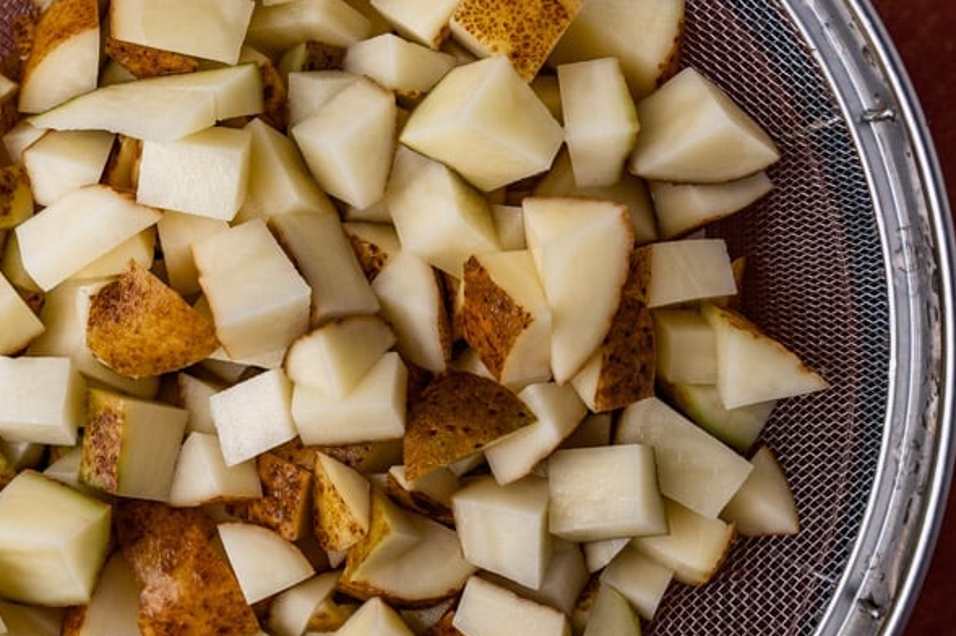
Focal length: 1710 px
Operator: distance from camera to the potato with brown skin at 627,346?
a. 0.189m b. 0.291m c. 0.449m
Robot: b
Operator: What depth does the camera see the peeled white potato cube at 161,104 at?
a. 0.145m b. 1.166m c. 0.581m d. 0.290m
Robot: d
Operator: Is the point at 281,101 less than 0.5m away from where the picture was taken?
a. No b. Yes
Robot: b
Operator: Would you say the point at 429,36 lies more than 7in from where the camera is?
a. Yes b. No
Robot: a
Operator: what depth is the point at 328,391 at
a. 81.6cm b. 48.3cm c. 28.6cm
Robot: c
